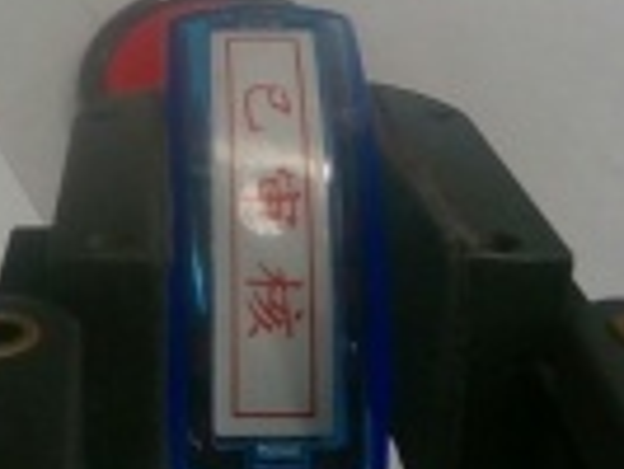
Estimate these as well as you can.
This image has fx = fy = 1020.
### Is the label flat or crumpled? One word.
Flat

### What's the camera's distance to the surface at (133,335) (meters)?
Approx. 0.076 metres.

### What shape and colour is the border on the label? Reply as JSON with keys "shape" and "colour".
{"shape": "rectangle", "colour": "red"}

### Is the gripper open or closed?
Closed around an object

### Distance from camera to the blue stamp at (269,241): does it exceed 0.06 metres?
Yes.

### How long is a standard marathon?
About 42.2 kilometres

